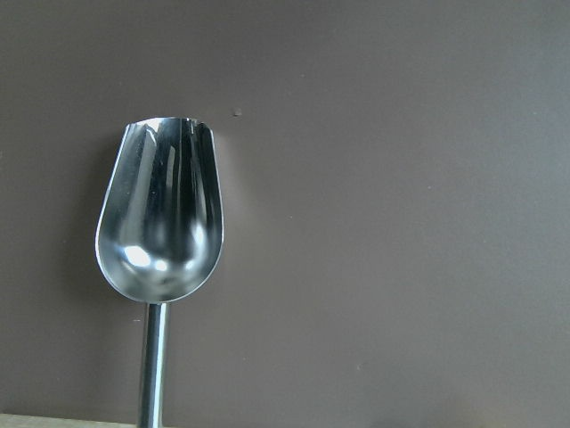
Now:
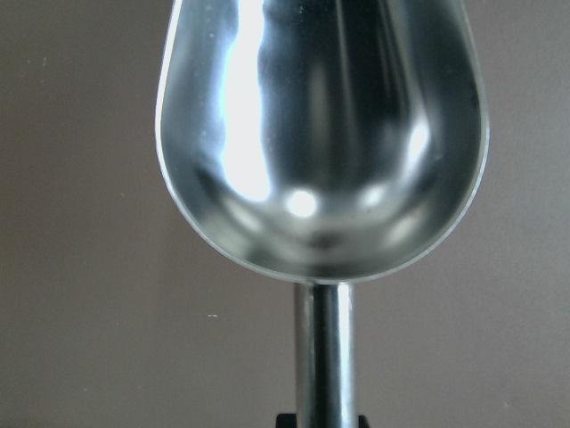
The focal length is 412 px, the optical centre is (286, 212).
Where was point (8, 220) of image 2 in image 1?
out of view
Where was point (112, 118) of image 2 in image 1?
[49, 196]
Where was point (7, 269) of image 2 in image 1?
out of view
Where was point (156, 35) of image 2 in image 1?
[73, 138]
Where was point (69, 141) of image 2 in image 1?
[22, 213]
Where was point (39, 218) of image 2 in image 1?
[8, 265]
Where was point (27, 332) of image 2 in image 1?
[6, 340]
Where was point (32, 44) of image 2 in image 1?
out of view
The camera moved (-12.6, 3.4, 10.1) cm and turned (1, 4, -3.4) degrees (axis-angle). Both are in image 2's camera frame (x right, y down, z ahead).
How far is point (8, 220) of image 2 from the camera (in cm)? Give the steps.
Same point in image 1: out of view, so can't triangulate
Depth by eye ~ 24.2 cm
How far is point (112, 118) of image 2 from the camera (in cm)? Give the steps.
Same point in image 1: (49, 196)
Lens distortion: small
Without the rotation = (49, 196) rotated by (-1, -4, 3.4) degrees = (11, 187)
Parallax in x = 11 - 112 = -101 px
Pixels from centre = 11 - 286 = -275 px
Depth = (focal length * move right - pixels from centre * move ahead) / parallax = (412 * (-12.6) - (-275) * 10.1) / (-101) = (-5191.2 - (-2777.5)) / (-101) = -2413.7 / (-101) = 23.9 cm
